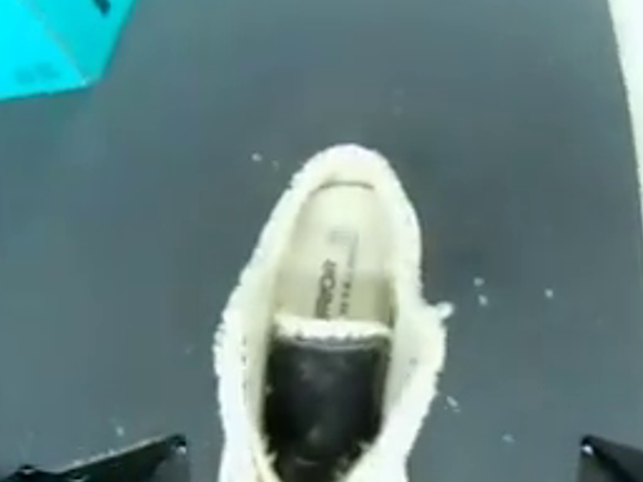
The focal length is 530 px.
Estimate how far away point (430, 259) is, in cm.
30.8
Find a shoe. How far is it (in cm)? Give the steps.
Position in the image: (330, 337)
Edge pixels: (219, 383), (424, 421)
Size in the image = √((424 − 219)² + (421 − 383)²) = 208 px
Actual size ≈ 8.0 cm
Depth = focal length × actual size ÷ size in the image = 530 × 8.0 ÷ 208 = 20.4 cm
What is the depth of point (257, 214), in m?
0.319
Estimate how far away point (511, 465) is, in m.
0.275
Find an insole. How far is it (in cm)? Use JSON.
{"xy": [335, 262], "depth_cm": 28.5}
